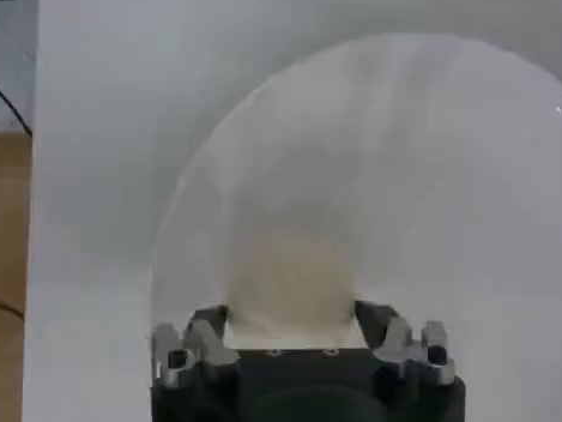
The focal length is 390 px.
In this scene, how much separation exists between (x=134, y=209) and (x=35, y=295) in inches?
3.07

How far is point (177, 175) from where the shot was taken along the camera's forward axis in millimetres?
230

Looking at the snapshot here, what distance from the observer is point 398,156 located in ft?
0.774

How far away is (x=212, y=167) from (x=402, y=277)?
13.5 centimetres

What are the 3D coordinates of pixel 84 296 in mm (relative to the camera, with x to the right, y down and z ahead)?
(-117, 51, 229)

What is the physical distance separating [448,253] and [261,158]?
0.133m

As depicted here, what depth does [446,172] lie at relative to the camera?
241mm

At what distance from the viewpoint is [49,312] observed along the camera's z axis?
22.7 cm

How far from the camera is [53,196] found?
8.79 inches

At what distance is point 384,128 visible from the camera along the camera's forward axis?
230 mm

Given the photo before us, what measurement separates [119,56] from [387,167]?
16.9 centimetres

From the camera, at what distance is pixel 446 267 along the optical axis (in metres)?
0.249

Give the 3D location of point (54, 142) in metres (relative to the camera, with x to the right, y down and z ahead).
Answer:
(-0.130, -0.039, 0.221)

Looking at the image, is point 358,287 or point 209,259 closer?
point 209,259

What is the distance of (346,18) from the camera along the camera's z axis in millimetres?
235

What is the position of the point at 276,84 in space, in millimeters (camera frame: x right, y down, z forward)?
(-3, -67, 208)

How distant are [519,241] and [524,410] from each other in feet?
0.383

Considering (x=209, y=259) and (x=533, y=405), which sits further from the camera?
(x=533, y=405)

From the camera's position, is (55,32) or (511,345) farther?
(511,345)

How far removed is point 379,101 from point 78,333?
223 millimetres

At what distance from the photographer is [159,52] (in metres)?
0.224
